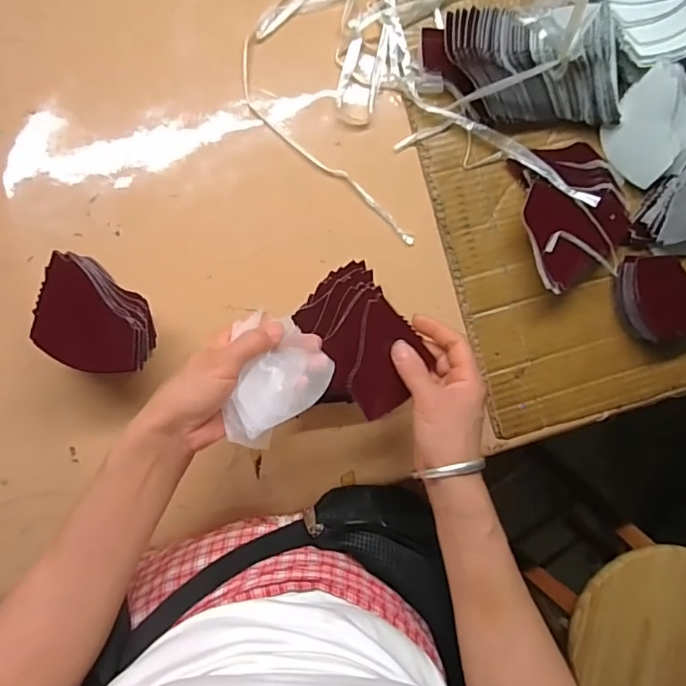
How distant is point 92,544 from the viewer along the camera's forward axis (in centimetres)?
34.4

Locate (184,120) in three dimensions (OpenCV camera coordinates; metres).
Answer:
(-0.154, -0.216, 0.500)

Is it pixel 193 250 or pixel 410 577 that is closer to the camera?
pixel 410 577

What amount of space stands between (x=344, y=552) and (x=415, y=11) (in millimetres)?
516

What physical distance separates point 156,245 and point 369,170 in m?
0.225

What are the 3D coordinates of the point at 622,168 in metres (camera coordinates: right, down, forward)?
(0.290, -0.181, 0.534)

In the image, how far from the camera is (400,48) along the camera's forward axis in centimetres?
51.0

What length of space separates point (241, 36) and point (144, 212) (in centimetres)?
19.6

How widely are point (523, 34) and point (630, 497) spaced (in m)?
1.185

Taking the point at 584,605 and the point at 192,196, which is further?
the point at 584,605

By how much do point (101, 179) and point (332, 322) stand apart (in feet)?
0.860

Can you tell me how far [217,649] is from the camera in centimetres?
33.1

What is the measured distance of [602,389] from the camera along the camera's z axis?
0.540 meters

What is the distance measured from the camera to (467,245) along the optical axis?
0.528 metres

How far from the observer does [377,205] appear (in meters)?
0.518

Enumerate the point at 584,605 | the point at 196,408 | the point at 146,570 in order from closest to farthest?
the point at 196,408 → the point at 146,570 → the point at 584,605

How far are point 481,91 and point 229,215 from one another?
0.270m

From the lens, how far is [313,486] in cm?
51.4

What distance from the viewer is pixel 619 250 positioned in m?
0.551

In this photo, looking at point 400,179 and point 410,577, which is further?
point 400,179

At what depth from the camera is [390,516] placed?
0.485 meters

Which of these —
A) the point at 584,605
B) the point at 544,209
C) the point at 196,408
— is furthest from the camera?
the point at 584,605

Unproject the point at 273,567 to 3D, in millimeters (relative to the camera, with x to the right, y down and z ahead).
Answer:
(-54, 175, 402)
